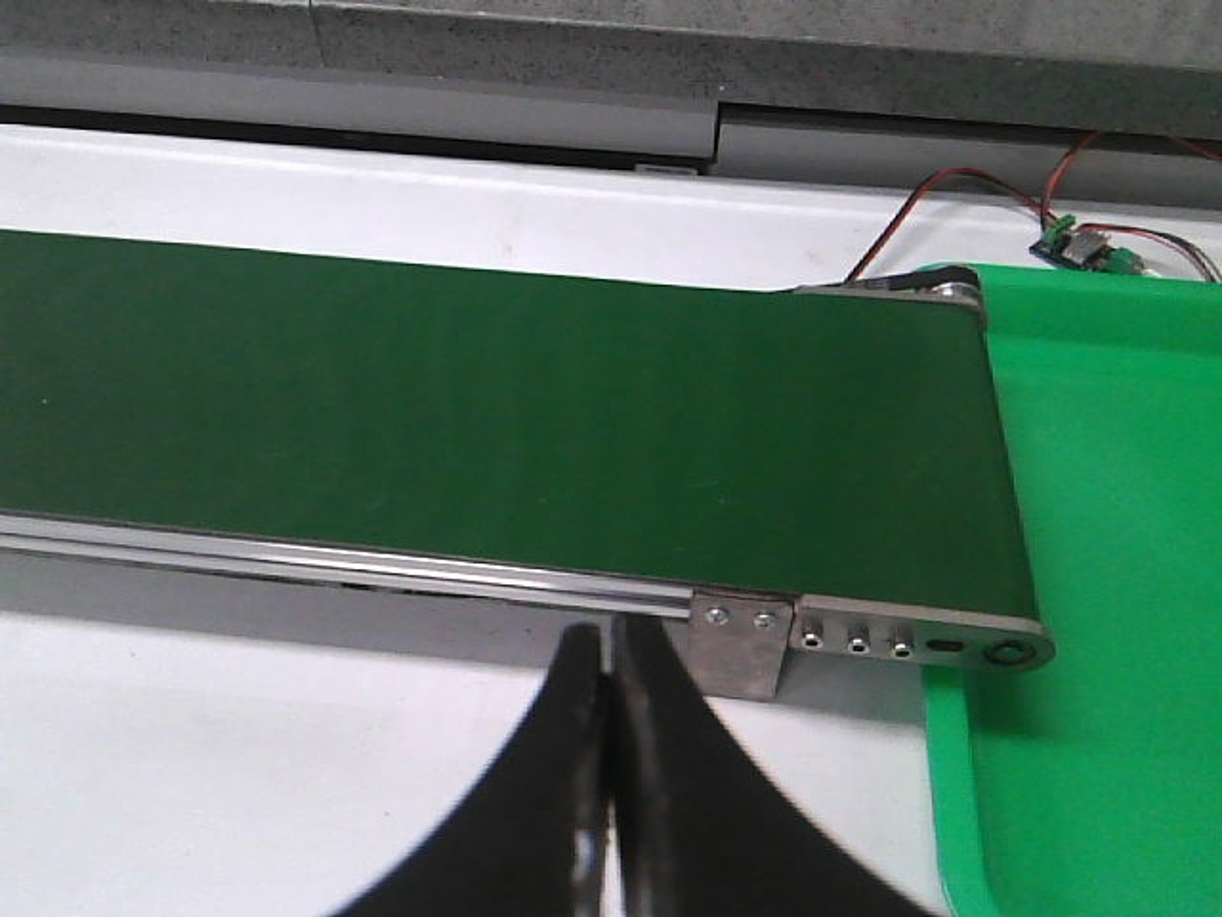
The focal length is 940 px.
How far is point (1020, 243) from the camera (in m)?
0.52
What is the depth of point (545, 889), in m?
0.06
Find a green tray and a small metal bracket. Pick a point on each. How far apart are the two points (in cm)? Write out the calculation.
Green tray: at (1075, 768), depth ≈ 32.9 cm
Small metal bracket: at (736, 631), depth ≈ 31.4 cm
Difference in the image plane ≈ 13.0 cm
Depth difference = 32.9 - 31.4 = 1.5 cm
Straight-line distance = √(difference in the image plane² + depth difference²) = √(13.0² + 1.5²) = 13.1 cm
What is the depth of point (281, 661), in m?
0.36
